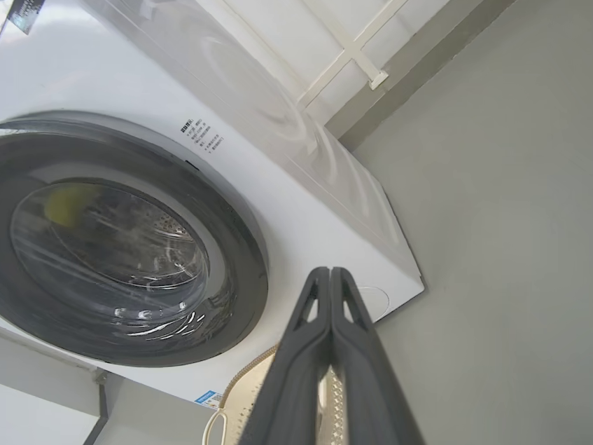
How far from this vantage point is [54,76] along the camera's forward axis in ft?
1.244

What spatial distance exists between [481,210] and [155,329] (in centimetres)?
62.4

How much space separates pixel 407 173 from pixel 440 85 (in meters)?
0.339

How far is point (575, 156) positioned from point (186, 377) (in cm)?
82.2

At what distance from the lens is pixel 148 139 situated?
42.5 centimetres

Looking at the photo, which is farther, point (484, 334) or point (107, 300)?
point (107, 300)

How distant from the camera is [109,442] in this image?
1382mm

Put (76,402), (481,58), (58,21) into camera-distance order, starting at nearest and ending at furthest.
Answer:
(58,21)
(481,58)
(76,402)

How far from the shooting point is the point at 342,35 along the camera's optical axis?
1040 mm

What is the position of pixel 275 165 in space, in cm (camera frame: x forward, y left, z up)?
(44.7, 2.7, 7.3)

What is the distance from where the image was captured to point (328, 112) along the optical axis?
1.226m

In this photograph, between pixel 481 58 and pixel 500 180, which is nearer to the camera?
pixel 500 180

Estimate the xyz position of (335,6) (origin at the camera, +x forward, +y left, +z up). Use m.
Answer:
(1.040, -0.121, 0.668)

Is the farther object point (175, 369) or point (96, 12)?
point (175, 369)

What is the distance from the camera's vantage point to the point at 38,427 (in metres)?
1.442

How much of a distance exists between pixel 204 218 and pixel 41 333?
1.240ft

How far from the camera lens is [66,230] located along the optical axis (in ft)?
1.819

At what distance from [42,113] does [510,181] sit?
70.9 cm

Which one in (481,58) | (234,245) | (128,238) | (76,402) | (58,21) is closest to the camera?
(58,21)

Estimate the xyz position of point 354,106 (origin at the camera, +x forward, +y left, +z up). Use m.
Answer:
(1.157, -0.199, 0.394)

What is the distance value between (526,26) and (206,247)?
3.123ft

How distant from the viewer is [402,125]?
1027mm

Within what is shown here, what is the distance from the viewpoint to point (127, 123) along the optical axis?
1.356ft
